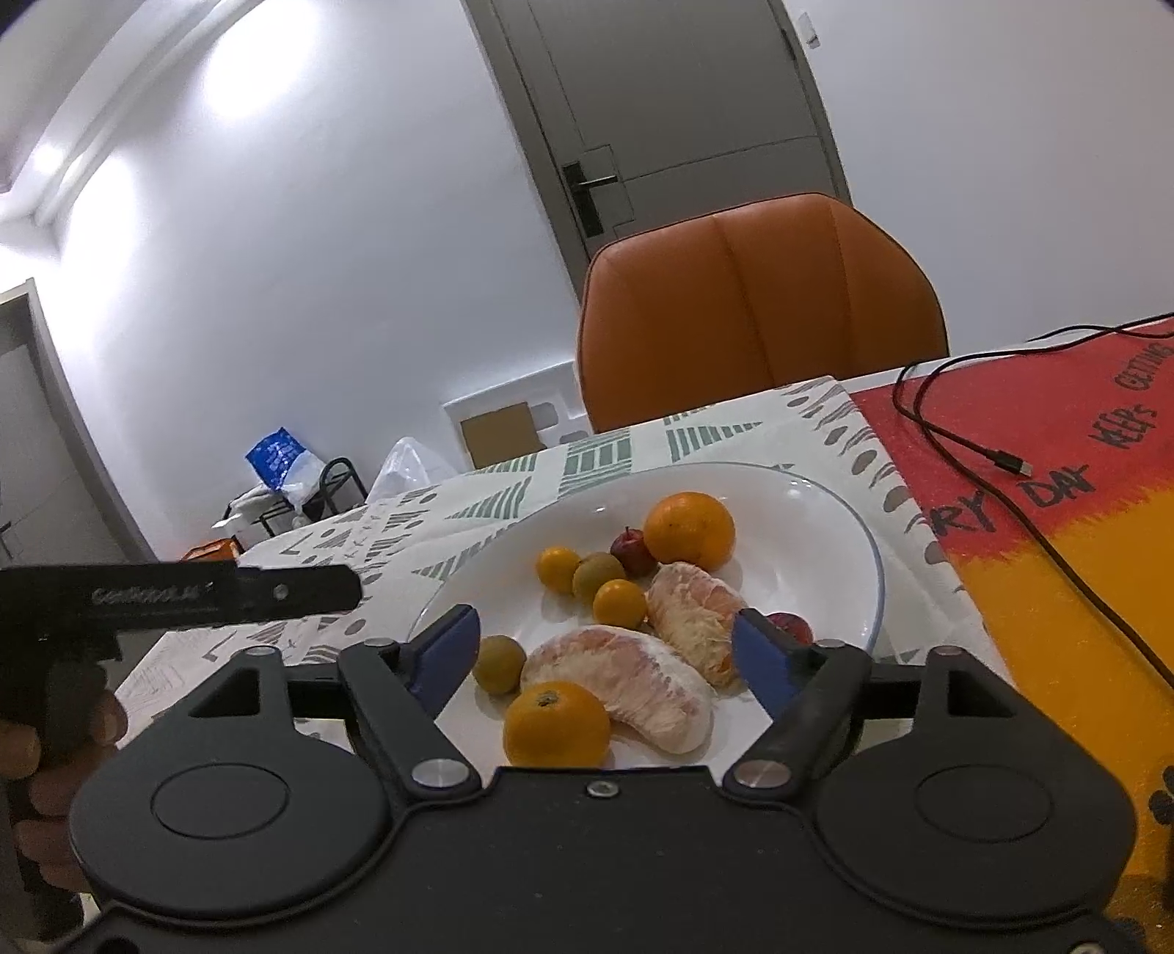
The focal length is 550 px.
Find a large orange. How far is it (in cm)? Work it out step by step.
Position in the image: (687, 528)
Edge pixels: (645, 522), (735, 537)
Apparent size = sqrt((735 - 645)^2 + (537 - 522)^2) = 91 px
True size ≈ 4.4 cm
Distance from the camera = focal length * true size / apparent size = 550 * 4.4 / 91 = 26.6 cm
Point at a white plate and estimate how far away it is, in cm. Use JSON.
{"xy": [805, 555], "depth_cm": 22.5}
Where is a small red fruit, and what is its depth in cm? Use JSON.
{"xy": [629, 548], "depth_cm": 27.6}
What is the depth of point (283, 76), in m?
1.245
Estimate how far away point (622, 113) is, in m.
1.316
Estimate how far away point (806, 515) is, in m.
0.234
